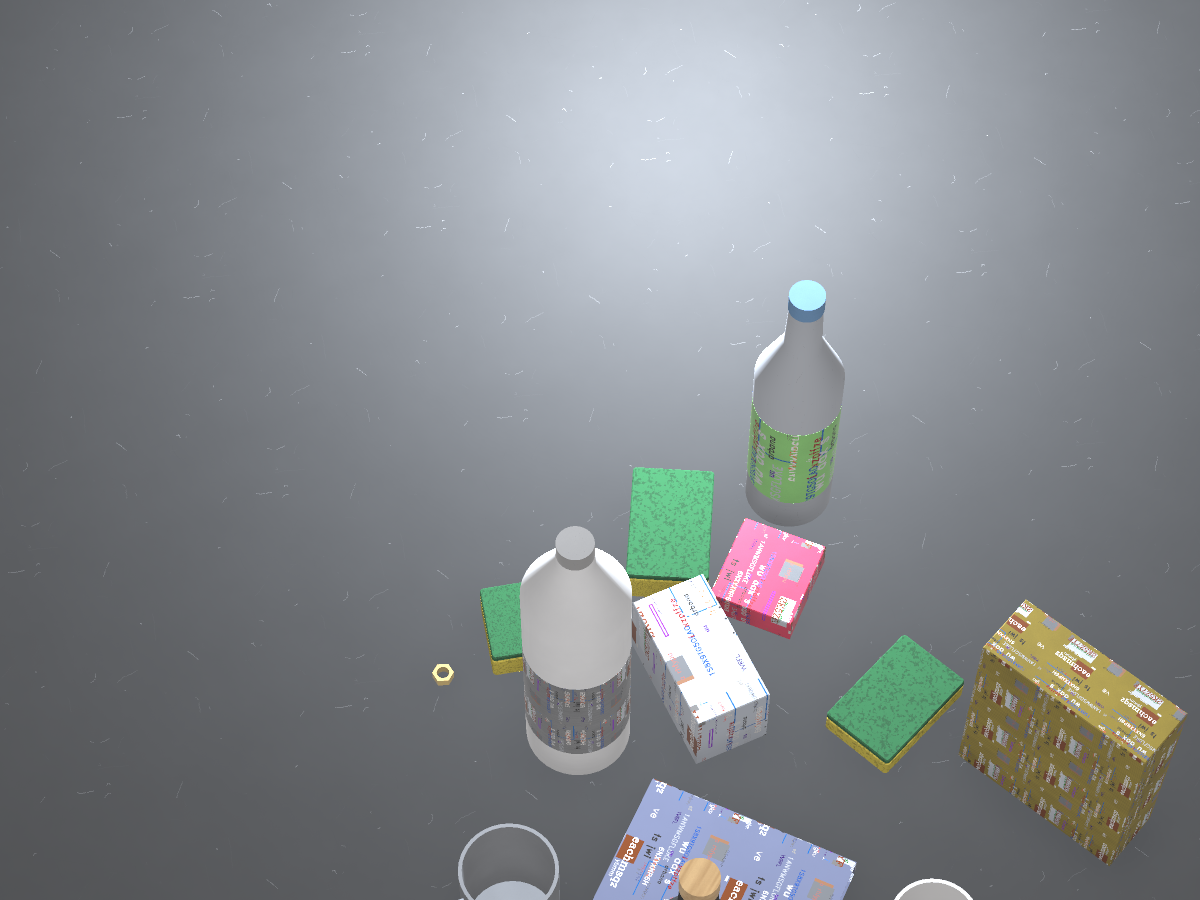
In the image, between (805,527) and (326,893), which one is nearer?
(326,893)

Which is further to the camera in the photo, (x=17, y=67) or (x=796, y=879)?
(x=17, y=67)

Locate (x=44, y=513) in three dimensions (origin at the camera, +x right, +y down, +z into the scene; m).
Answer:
(-0.492, 0.056, 2.634)

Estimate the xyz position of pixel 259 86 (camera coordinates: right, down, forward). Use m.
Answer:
(-0.331, -0.353, 2.890)

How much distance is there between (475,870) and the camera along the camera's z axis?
239.2 cm

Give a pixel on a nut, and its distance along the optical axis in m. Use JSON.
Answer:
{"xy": [443, 669], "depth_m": 2.547}

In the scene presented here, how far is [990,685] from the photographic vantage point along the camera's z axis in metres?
2.38

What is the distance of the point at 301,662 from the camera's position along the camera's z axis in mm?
2555

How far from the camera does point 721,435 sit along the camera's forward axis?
8.781 ft

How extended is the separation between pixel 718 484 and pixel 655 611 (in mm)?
194

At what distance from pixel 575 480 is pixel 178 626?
37.3cm

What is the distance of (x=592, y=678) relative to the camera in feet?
7.72

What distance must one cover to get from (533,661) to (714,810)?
0.719 ft

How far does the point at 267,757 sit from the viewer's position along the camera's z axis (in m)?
2.51

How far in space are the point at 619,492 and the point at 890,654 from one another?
291 mm

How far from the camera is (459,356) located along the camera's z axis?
272.2 centimetres

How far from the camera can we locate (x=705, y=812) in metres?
2.46

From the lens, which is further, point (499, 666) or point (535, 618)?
point (499, 666)

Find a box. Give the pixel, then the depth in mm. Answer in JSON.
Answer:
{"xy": [768, 577], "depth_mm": 2567}
